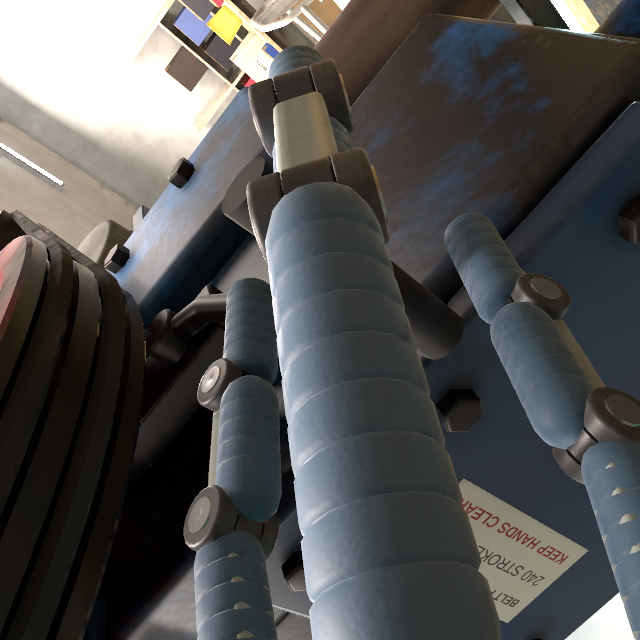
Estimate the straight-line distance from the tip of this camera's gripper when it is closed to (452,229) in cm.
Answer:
3.6

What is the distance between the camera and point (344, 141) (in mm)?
109

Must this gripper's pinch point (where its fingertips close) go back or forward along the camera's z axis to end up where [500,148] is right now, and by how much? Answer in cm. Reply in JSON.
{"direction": "forward", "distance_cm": 6.6}

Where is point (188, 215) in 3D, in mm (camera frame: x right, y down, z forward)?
(-94, -74, 431)

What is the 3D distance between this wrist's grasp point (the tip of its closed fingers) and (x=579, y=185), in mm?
93

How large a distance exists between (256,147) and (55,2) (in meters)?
5.711

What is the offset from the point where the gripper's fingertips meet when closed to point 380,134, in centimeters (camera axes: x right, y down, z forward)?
(2.5, -7.4, 15.0)

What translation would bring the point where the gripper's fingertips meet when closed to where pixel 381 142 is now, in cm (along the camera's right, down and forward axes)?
(2.5, -6.8, 14.5)

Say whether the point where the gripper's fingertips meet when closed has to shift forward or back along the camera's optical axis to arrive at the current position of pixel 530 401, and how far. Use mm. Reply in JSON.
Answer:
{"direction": "back", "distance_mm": 37}

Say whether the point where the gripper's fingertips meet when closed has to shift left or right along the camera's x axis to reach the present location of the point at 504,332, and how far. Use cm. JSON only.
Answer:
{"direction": "right", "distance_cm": 3.9}

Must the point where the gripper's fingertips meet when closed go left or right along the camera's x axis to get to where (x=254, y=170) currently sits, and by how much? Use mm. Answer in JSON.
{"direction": "left", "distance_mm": 24}

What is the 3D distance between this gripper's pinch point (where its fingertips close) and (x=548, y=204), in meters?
0.087

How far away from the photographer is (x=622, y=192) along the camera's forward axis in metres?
0.211

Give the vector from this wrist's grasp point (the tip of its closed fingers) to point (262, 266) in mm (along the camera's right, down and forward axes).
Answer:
(-41, -6, 179)

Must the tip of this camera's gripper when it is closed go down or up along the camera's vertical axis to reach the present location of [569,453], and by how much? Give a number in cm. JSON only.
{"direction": "down", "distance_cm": 5.5}

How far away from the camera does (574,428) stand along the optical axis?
5.07 inches

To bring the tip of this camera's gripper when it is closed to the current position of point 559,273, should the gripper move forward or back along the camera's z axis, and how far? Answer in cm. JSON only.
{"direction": "forward", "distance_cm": 4.6}

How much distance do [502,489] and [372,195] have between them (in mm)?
225

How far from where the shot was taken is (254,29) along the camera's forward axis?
15.087 feet

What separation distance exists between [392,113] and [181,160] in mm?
212
